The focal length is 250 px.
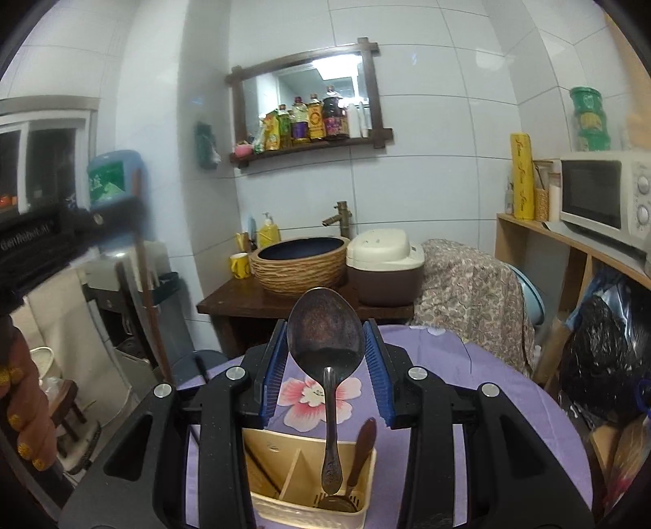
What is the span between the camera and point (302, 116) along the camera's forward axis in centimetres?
94.6

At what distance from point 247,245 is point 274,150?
46.8 centimetres

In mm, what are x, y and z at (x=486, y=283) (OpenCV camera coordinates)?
(475, 60, 632)

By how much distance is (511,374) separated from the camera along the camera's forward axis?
0.339 m

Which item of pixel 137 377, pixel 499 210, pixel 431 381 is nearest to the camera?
pixel 431 381

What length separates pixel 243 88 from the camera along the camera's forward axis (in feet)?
3.283

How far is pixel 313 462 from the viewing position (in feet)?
0.604

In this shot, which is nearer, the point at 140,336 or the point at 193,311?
the point at 140,336

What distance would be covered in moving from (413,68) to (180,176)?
43.45 inches

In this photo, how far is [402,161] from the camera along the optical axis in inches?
39.25

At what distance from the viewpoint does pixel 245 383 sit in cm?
7.3

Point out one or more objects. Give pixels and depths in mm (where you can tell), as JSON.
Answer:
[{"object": "divided holder", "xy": [269, 460], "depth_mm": 202}, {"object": "rice cooker", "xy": [385, 265], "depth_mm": 650}, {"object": "draped chair", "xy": [472, 293], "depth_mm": 630}, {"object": "dark metal spoon", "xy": [326, 326], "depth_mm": 123}, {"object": "wooden spoon", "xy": [362, 448], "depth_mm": 156}, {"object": "purple flowered cloth", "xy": [542, 424]}]

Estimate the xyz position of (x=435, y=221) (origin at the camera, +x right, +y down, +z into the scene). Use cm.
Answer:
(49.4, -18.6, 104.7)

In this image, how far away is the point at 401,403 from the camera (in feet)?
0.219

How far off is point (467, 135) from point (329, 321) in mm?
1166

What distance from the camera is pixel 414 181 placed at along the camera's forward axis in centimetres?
101.4

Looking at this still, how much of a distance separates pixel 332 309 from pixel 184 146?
0.982 m

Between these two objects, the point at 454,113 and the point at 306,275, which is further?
the point at 454,113
